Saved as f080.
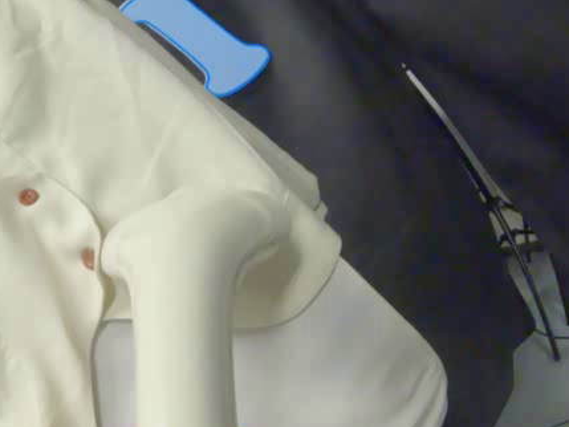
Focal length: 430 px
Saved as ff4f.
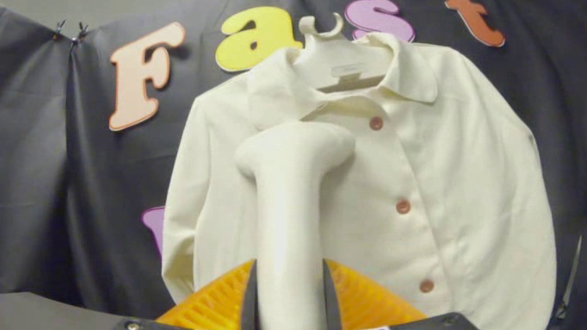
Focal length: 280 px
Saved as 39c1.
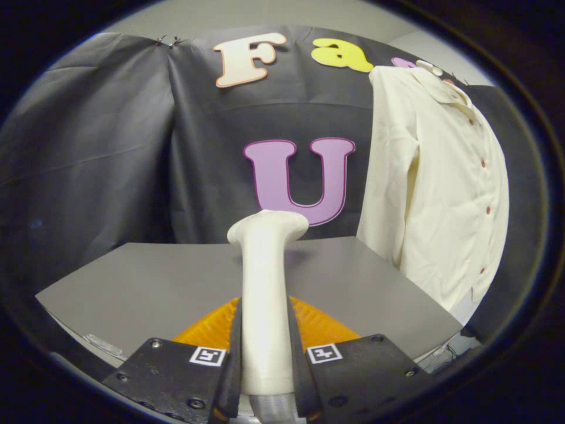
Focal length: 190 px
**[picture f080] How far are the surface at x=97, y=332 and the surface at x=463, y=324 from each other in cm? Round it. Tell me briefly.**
82 centimeters

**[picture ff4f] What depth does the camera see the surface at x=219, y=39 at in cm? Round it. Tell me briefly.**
The camera is 70 centimeters from the surface at x=219, y=39.

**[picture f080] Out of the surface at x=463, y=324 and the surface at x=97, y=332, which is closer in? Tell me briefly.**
The surface at x=97, y=332 is closest.

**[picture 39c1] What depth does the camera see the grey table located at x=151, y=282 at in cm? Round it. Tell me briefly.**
The depth is 19 centimeters.

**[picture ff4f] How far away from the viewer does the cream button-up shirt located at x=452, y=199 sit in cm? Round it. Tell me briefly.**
It's about 26 centimeters away.

